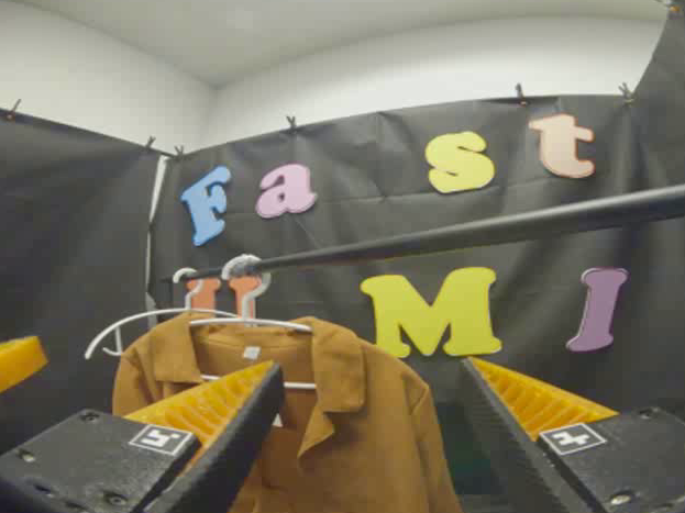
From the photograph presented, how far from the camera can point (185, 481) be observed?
6.2cm

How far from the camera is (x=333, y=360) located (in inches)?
15.50

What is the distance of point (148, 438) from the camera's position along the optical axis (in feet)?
0.243

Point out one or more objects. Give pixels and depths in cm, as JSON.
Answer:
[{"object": "shirt", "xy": [345, 458], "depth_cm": 37.4}]

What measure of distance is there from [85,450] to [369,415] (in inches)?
14.57

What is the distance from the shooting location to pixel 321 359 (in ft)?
1.294

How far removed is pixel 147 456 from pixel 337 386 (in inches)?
13.05

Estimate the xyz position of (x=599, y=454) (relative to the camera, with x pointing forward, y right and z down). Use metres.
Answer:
(0.058, 0.063, 0.054)

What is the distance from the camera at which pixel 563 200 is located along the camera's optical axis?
964 mm

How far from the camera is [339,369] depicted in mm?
388

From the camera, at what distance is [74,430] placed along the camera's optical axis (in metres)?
0.070

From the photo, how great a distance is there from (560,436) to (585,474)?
18 millimetres

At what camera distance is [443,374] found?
98.7 cm

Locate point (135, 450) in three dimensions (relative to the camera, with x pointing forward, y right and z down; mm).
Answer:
(67, -53, 54)
